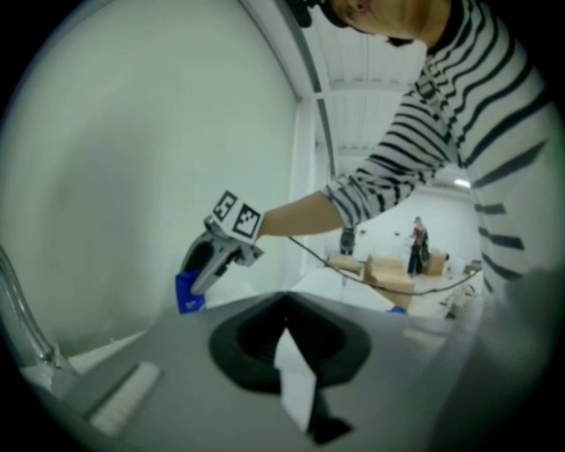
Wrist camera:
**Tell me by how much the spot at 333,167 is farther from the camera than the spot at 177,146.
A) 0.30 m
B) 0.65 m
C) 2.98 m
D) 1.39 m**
C

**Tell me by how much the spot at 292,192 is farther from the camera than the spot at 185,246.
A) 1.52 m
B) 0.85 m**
B

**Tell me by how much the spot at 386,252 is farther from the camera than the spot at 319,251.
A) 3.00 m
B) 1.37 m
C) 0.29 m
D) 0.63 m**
B

